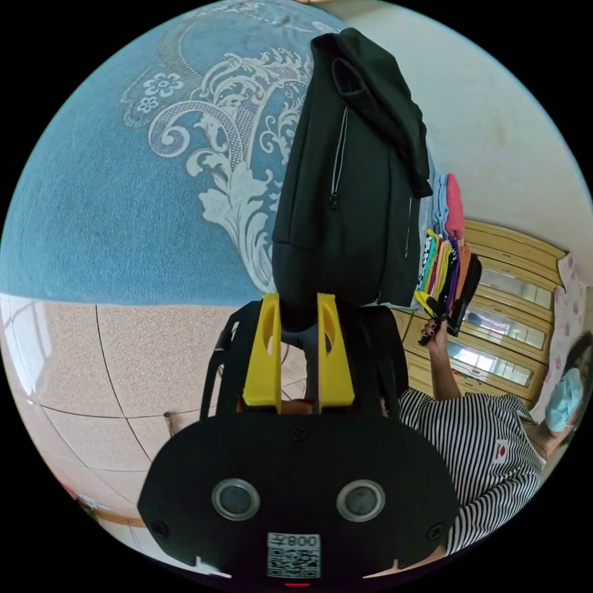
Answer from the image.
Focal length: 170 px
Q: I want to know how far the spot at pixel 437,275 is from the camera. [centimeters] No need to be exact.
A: about 73 centimeters
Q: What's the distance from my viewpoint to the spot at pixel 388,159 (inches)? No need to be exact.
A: about 11 inches
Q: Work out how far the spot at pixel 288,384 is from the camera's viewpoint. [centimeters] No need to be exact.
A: about 118 centimeters
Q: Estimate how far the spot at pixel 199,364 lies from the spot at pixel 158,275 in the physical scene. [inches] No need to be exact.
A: about 31 inches
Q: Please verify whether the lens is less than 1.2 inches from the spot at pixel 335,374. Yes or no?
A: no
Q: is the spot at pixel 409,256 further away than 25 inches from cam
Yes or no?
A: no
